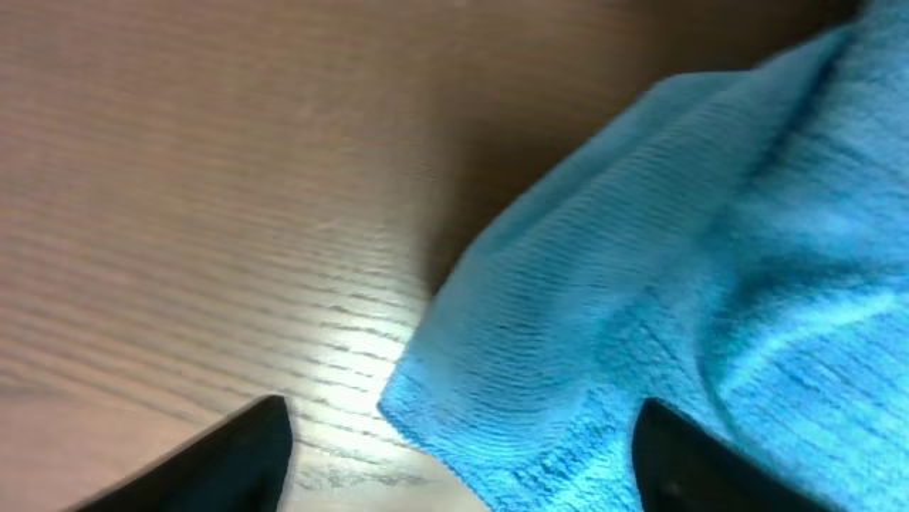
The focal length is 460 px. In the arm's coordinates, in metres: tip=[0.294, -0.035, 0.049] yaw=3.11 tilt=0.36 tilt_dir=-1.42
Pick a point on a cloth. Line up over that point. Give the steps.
Cloth: at (686, 278)
Going straight down, the gripper lands at: (461, 373)
Offset right in the image: about 0.060 m
Offset up in the image: about 0.026 m
Image right, in the arm's axes = (cos(yaw), sin(yaw)) = (cos(3.11), sin(3.11)) = (-1.000, 0.032)
Image up, in the arm's axes = (-sin(yaw), cos(yaw)) = (-0.032, -1.000)
Move = offset right * image right + offset up * image up = 0.060 * (-1.000, 0.032) + 0.026 * (-0.032, -1.000) = (-0.061, -0.024) m
New position = tip + move = (0.294, -0.035) + (-0.061, -0.024) = (0.233, -0.059) m
Length of the move = sqrt((-0.061)^2 + (-0.024)^2) = 0.066 m
Lined up to begin with (within 0.02 m)? 0.066 >= 0.02, so no
